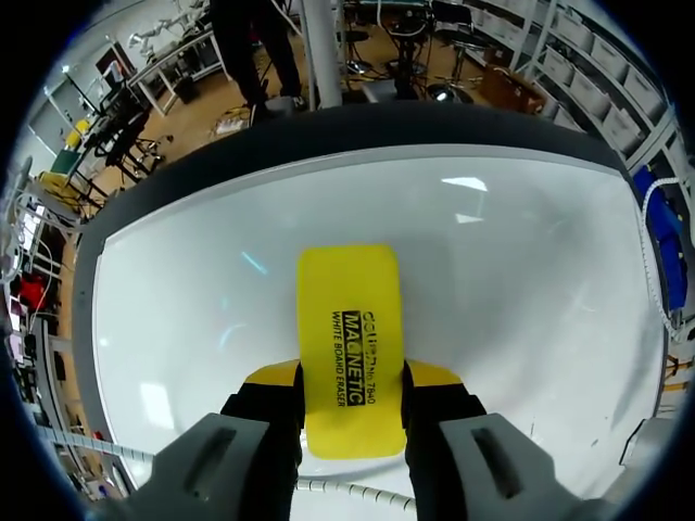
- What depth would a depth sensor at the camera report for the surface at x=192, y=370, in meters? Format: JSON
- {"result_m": 0.123}
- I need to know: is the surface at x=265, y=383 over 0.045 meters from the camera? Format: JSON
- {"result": true}
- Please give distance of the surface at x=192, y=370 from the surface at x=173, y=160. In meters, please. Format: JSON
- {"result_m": 1.999}
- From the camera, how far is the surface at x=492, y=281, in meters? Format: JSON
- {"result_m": 0.131}
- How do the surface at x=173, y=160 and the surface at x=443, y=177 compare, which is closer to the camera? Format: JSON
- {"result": "surface at x=443, y=177"}
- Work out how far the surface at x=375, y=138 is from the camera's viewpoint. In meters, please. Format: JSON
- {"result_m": 0.174}
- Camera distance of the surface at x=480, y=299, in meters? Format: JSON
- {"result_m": 0.128}
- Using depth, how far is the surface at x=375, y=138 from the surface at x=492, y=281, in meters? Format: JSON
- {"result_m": 0.147}
